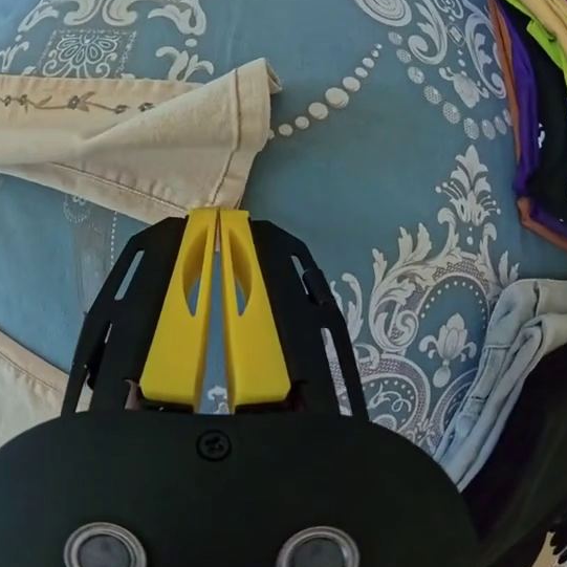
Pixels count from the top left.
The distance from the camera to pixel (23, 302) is 21 centimeters.
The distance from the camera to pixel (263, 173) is 23 centimeters.
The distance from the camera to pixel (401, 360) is 26 centimeters.
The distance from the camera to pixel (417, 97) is 24 centimeters.
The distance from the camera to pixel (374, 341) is 25 centimeters.
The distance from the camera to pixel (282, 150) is 23 centimeters.
